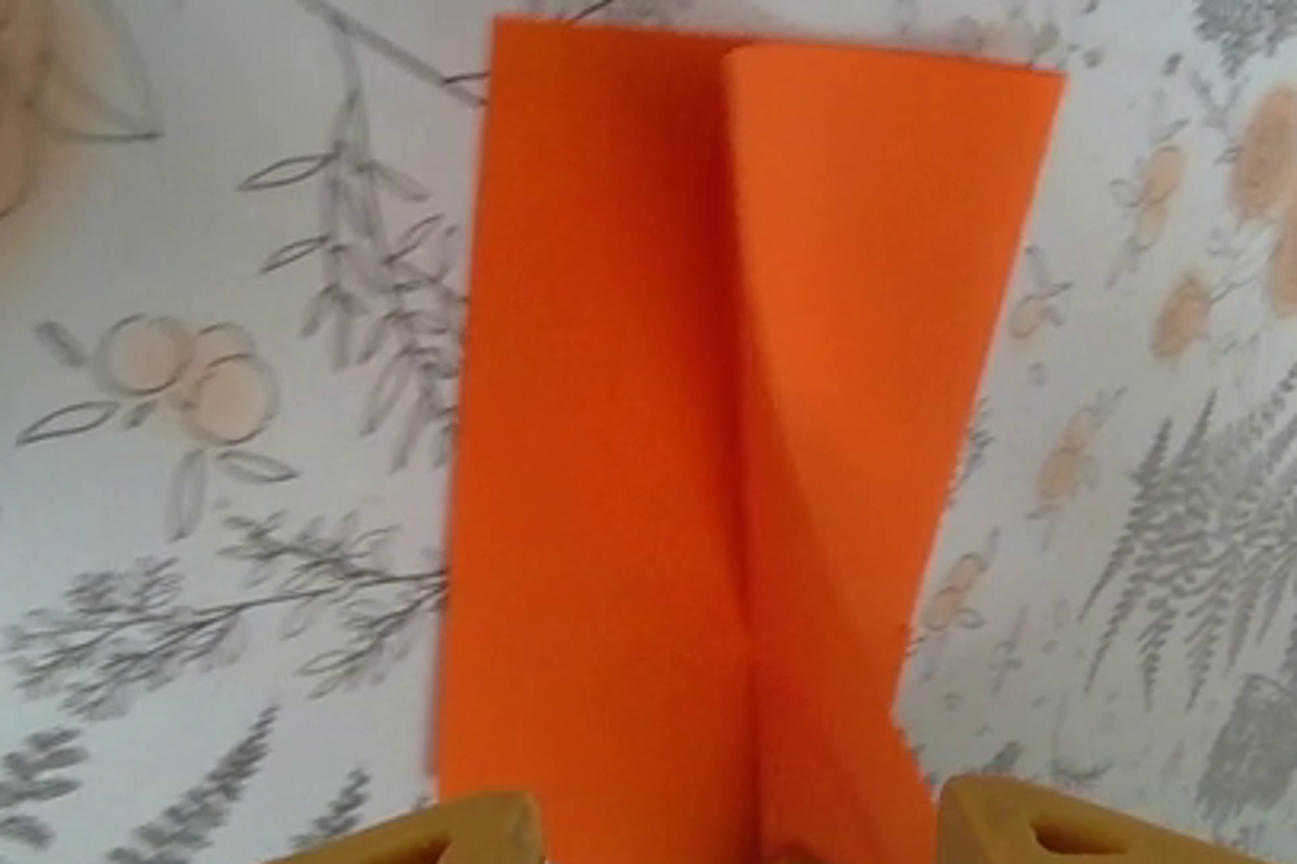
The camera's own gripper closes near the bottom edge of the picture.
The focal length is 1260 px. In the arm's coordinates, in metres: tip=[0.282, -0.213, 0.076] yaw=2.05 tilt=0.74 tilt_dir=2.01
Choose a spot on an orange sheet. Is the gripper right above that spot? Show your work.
Orange sheet: at (744, 247)
Spot straight below the gripper: (322, 499)
Offset right in the image ≈ 0.058 m
Offset up in the image ≈ 0.015 m
Image right, in the arm's axes = (cos(yaw), sin(yaw)) = (cos(2.05), sin(2.05)) = (-0.461, 0.887)
Image up, in the arm's axes = (-sin(yaw), cos(yaw)) = (-0.887, -0.461)
Move = offset right × image right + offset up × image up = 0.058 × (-0.461, 0.887) + 0.015 × (-0.887, -0.461) = (-0.040, 0.045) m
Goal = tip + move = (0.282, -0.213) + (-0.040, 0.045) = (0.242, -0.168) m
Length of the move = √((-0.040)² + 0.045²) = 0.060 m
Lined up (within 0.02 m)? 0.060 ≥ 0.02, so no
